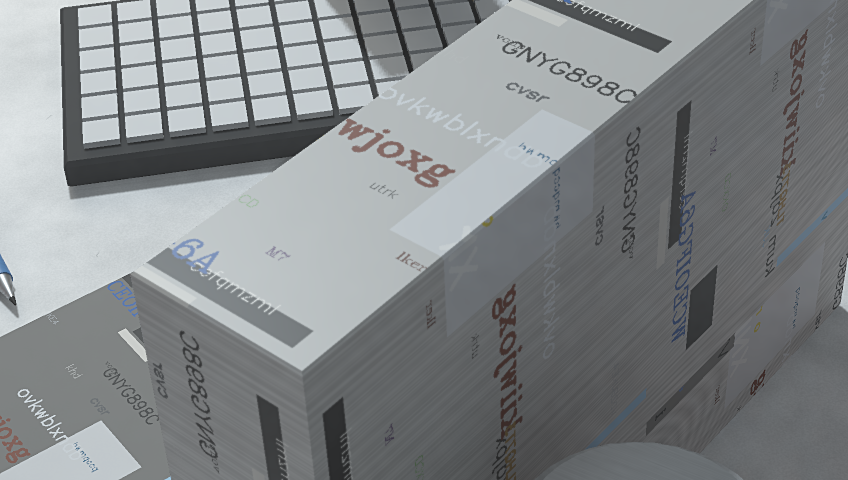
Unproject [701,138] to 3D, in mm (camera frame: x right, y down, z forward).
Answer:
(84, -31, 525)

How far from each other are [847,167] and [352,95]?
0.797 ft

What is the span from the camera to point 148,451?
24.56 inches

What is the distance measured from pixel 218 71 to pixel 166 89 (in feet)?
0.086

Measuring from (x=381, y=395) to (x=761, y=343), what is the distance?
24.3cm

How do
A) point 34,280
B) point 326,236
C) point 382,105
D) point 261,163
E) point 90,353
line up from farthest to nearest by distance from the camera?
point 261,163 → point 34,280 → point 90,353 → point 382,105 → point 326,236

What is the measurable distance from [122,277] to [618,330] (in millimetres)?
243

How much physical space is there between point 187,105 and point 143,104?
0.020 m

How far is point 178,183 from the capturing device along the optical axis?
0.769 meters

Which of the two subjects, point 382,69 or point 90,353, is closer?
point 90,353

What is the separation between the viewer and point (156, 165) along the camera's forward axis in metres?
0.768

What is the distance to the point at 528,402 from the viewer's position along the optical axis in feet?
1.656

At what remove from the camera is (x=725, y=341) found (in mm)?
609

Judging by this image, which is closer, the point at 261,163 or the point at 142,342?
the point at 142,342

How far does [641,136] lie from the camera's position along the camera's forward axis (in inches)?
19.38

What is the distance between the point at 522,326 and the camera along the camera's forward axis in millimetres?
482

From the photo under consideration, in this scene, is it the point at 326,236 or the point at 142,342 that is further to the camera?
the point at 142,342

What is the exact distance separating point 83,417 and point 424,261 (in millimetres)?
248

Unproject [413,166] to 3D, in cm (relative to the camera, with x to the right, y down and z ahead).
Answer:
(-0.3, -2.0, 46.1)

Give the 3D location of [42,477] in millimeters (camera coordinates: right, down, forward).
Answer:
(-135, 84, 616)

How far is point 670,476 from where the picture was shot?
48.3cm

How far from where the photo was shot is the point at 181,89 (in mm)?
794

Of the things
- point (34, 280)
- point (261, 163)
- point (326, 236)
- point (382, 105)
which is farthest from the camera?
point (261, 163)
